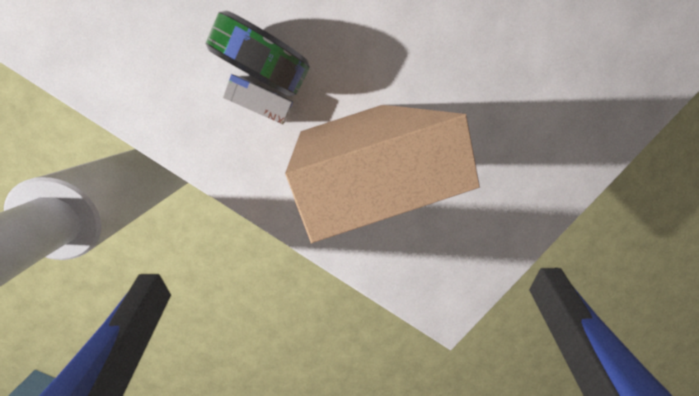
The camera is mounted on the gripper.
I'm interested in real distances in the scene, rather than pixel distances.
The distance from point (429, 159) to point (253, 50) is 6.8 in.
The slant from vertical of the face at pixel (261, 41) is 85 degrees.
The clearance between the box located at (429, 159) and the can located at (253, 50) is 1.4 in.
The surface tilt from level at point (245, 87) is 0 degrees.
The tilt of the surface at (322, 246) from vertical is 90 degrees.
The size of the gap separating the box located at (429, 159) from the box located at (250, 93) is 0.7 in.
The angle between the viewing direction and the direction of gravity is 18 degrees.
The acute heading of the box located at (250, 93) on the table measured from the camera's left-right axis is 25 degrees.
